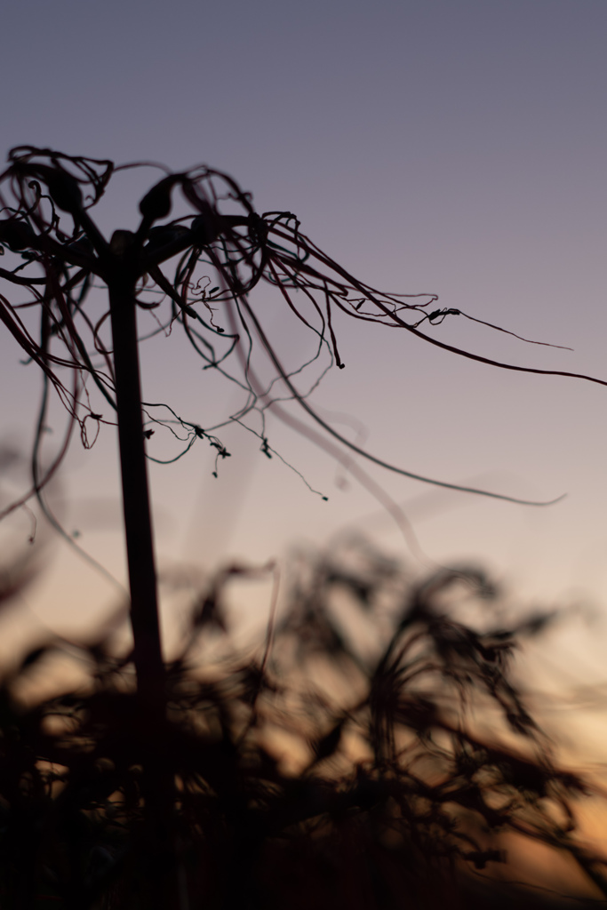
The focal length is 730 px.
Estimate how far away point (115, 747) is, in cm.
13.1
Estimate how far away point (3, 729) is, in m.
0.132
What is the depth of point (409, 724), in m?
0.146
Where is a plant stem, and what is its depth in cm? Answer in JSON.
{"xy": [138, 496], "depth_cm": 16.4}
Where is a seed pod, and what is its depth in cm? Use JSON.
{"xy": [58, 186], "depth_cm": 16.5}
